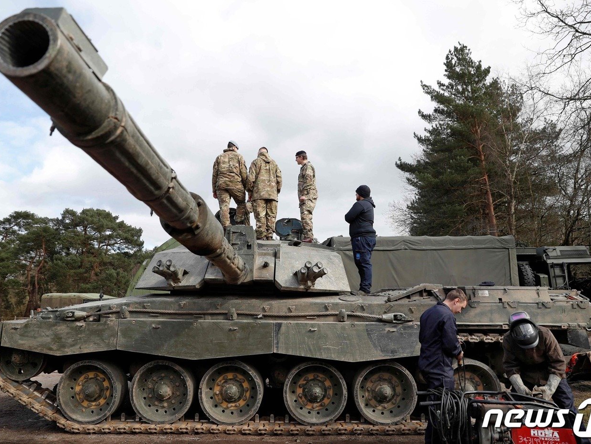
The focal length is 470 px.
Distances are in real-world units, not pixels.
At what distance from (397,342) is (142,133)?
5.19 metres

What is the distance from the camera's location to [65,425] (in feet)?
23.1

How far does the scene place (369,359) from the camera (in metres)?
7.12

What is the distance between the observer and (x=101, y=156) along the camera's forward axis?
11.0 ft

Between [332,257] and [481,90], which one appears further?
[481,90]

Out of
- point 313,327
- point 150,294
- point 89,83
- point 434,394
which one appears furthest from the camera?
point 150,294

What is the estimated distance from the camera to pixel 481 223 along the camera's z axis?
24.4 meters

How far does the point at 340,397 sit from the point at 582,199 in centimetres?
1514

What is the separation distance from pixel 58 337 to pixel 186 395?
7.09 feet

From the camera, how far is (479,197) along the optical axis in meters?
25.0

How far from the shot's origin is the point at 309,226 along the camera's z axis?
32.5ft

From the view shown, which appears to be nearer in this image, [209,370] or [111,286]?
[209,370]

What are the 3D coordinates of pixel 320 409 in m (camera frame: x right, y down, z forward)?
(0.38, 2.89, 7.28)

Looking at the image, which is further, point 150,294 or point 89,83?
point 150,294

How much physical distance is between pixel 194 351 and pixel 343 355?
7.41 ft

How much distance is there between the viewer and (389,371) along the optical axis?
7437 millimetres

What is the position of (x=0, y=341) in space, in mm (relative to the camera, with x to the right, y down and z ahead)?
(-4516, 1827, 7166)

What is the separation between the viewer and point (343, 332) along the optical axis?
23.6 ft

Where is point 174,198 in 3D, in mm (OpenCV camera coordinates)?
(-1080, -207, 4199)

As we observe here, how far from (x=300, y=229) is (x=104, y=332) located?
14.3ft

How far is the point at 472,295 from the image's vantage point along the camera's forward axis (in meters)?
7.59

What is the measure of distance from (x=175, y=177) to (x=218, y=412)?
4540 mm

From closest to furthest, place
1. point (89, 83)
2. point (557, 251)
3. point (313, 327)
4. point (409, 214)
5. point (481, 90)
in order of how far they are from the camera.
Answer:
point (89, 83) < point (313, 327) < point (557, 251) < point (481, 90) < point (409, 214)
